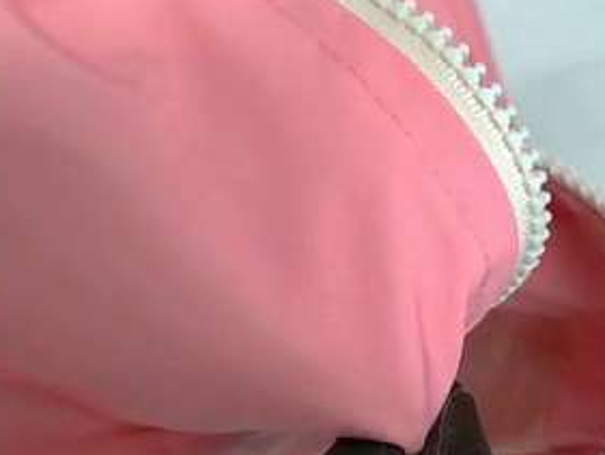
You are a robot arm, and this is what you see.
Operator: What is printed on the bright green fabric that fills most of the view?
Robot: The fabric is pink, with no visible print.
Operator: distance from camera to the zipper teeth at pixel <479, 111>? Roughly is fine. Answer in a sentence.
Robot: Seen from the camera, the zipper teeth at pixel <479, 111> lies at a depth of 12 centimetres.
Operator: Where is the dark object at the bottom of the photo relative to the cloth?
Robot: The dark object is next to the lower edge of the cloth, partly hidden by it.
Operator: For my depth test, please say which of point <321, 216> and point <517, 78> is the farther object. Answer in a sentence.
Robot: In this photo, of point <321, 216> and point <517, 78>, the more distant one is point <517, 78>.
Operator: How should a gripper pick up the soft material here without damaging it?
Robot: Pinch a fold gently and avoid snagging it.
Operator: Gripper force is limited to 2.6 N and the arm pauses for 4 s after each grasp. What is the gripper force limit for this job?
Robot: 2.6 N
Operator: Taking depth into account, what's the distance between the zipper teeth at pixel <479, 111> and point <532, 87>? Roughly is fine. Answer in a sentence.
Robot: A string stretched from the zipper teeth at pixel <479, 111> to point <532, 87> would measure 38 centimetres.
